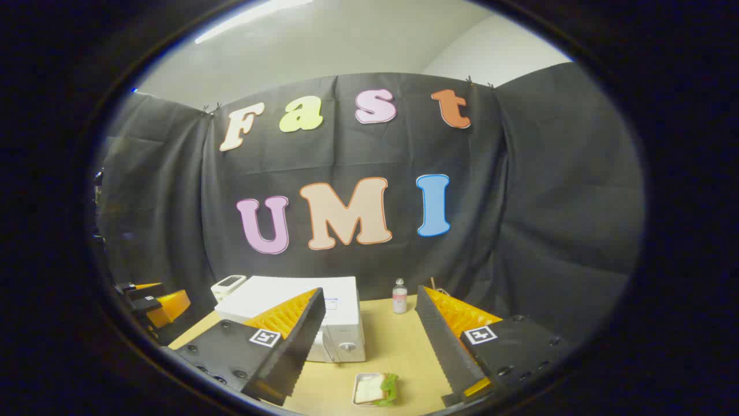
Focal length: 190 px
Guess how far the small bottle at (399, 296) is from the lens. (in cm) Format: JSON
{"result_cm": 68.4}

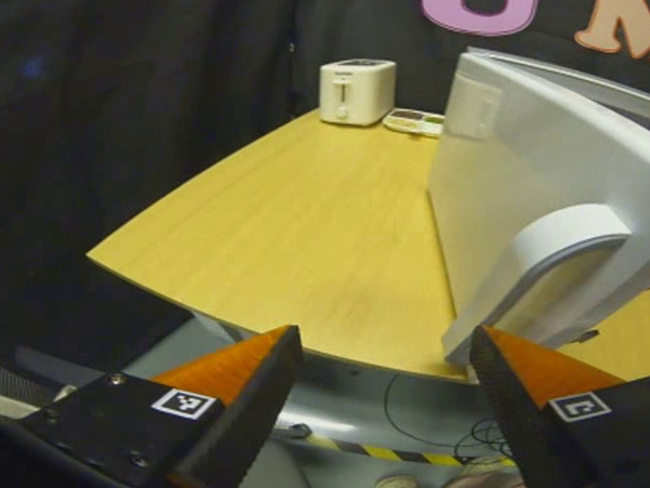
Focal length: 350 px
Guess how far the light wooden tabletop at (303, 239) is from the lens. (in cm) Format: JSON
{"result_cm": 38.5}

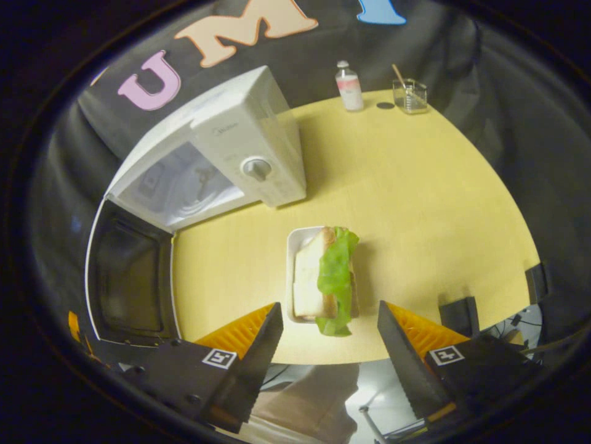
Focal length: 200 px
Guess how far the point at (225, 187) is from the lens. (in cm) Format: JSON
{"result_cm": 42.7}

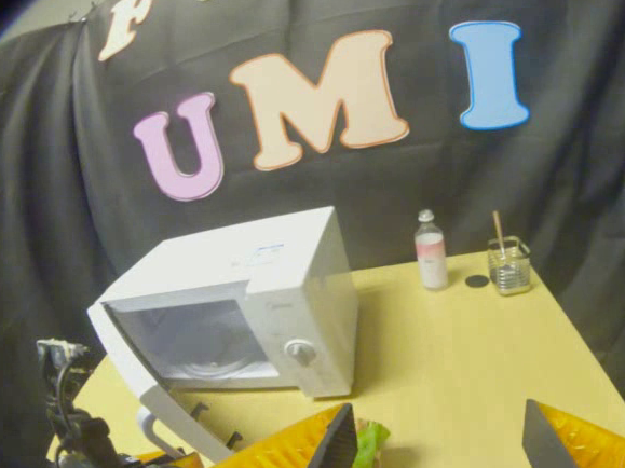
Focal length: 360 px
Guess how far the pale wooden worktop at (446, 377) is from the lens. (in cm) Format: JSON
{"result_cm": 47.3}

